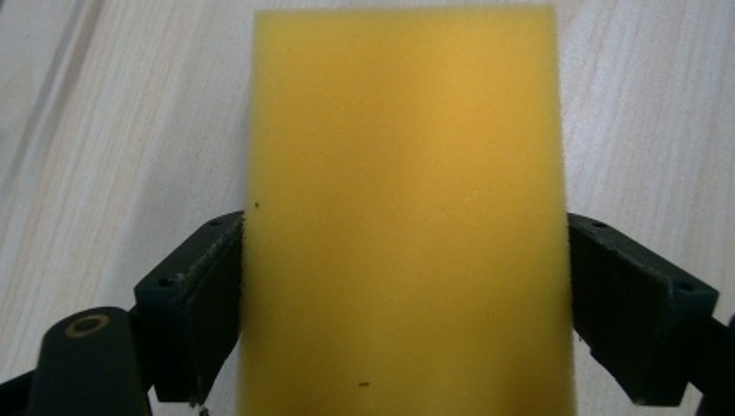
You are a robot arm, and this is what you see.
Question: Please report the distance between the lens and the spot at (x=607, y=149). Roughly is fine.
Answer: 11 cm

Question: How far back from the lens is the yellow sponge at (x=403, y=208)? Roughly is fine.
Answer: 7 cm

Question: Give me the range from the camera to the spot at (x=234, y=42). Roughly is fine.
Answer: 12 cm

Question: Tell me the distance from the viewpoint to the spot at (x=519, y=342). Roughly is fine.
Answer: 7 cm

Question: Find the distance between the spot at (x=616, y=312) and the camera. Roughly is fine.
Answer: 7 cm

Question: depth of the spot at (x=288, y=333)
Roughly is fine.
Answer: 7 cm

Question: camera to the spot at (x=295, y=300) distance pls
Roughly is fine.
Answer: 7 cm

